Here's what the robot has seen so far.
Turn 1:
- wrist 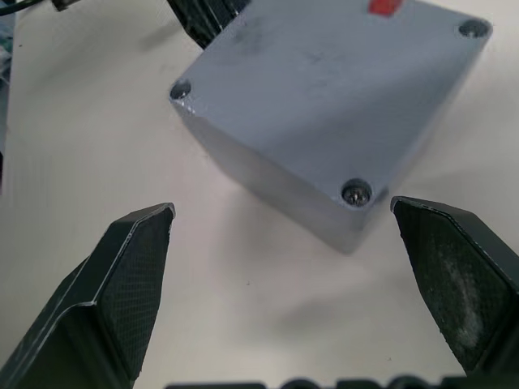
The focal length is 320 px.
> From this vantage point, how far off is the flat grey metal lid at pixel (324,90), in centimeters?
Looking through the camera, the flat grey metal lid at pixel (324,90) is about 10.2 centimeters away.
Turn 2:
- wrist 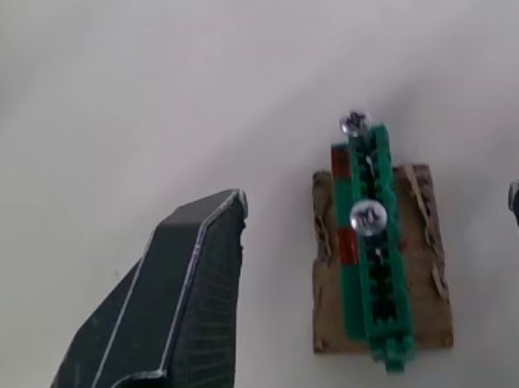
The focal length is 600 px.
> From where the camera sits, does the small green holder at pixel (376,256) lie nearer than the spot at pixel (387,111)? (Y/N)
Y
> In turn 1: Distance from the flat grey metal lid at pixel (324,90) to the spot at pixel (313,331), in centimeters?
The Euclidean distance from the spot at pixel (313,331) to the flat grey metal lid at pixel (324,90) measures 9.3 centimeters.
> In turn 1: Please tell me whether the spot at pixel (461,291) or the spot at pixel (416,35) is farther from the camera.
Given the spot at pixel (461,291) and the spot at pixel (416,35), the farther one from the lens is the spot at pixel (416,35).
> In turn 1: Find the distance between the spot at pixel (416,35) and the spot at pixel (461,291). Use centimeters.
The real-world distance between the spot at pixel (416,35) and the spot at pixel (461,291) is approximately 8.1 centimeters.
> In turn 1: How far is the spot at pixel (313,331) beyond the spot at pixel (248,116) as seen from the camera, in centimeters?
The range offset of the spot at pixel (313,331) beyond the spot at pixel (248,116) is 2.4 centimeters.
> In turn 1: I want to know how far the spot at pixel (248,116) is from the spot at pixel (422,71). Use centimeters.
A straight line from the spot at pixel (248,116) to the spot at pixel (422,71) would be 5.6 centimeters long.
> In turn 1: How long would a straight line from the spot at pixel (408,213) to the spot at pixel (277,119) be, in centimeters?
The direct distance between the spot at pixel (408,213) and the spot at pixel (277,119) works out to 5.0 centimeters.
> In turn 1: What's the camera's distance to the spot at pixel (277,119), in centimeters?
From where the picture was taken, the spot at pixel (277,119) is about 10.2 centimeters away.
